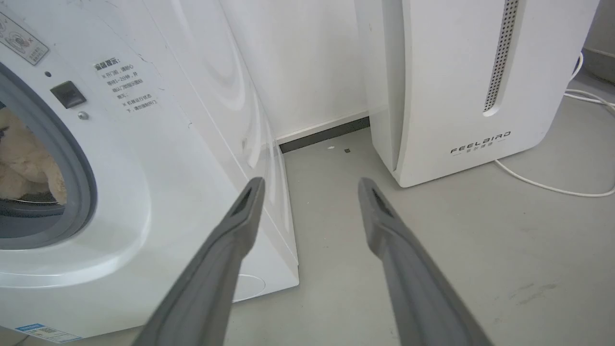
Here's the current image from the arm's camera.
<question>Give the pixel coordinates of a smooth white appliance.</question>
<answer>(481,86)</answer>
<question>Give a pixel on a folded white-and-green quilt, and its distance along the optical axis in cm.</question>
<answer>no folded white-and-green quilt in this image</answer>
